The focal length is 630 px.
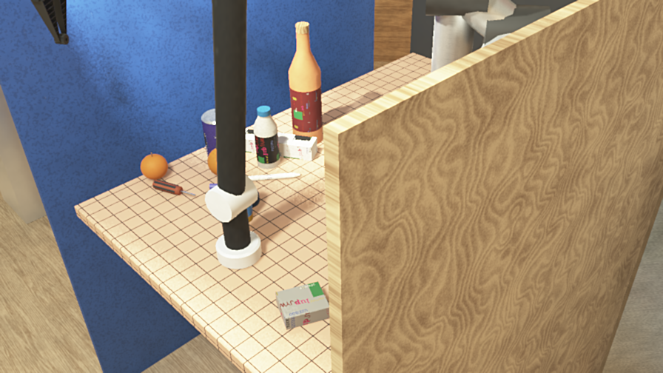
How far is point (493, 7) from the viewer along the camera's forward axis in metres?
1.105

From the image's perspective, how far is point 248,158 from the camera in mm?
1533

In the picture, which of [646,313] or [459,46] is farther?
[646,313]

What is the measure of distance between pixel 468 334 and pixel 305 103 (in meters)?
0.718

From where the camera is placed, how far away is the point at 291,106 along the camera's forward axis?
1.530m

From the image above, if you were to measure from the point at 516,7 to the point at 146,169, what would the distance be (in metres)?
0.857

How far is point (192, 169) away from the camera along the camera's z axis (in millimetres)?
1498

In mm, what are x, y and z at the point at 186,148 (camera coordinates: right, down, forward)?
(-409, -108, 1782)

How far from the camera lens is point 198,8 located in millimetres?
1625

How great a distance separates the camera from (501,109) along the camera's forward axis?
768mm

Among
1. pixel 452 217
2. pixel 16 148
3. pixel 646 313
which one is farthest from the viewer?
pixel 16 148

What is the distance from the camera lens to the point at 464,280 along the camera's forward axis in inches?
35.51

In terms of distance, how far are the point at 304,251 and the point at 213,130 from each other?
0.408 meters

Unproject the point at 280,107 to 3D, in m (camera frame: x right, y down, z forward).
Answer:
(-0.159, -0.248, 1.979)

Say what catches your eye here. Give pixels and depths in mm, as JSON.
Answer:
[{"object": "bottle", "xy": [266, 139], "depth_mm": 1443}, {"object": "box", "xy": [303, 305], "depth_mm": 1087}, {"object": "marker", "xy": [274, 176], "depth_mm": 1446}]

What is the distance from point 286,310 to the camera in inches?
42.44

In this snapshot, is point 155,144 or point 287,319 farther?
point 155,144

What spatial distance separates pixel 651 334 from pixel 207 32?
1.424 m
